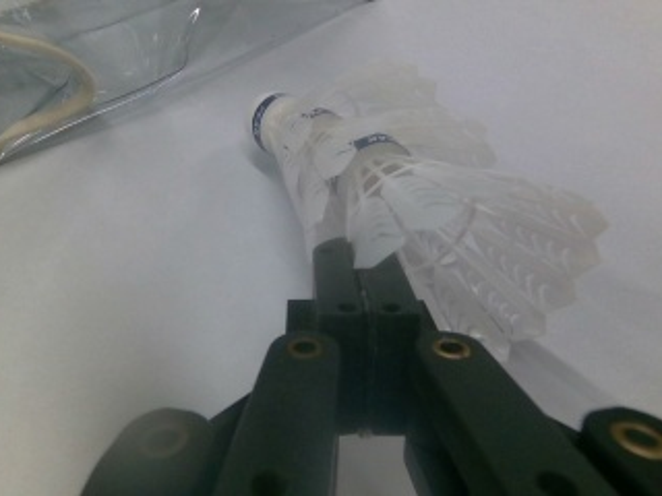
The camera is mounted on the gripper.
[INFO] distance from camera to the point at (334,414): 0.06 m
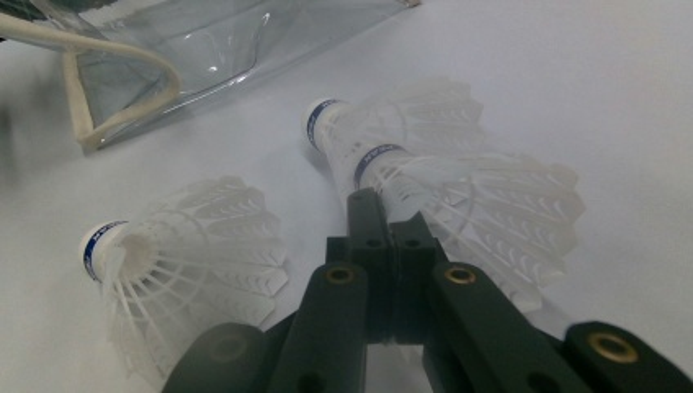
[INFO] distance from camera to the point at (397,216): 0.11 m
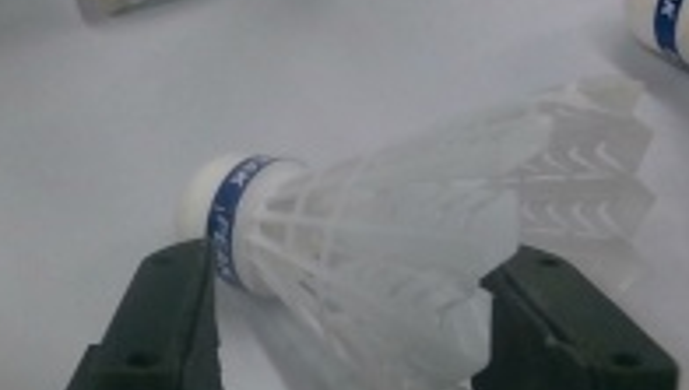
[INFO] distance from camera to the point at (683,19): 0.17 m
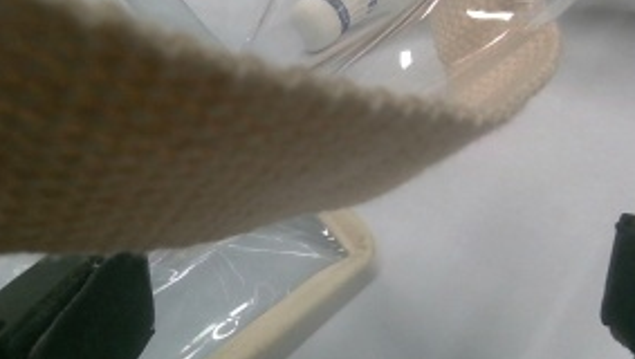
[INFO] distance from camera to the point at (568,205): 0.20 m
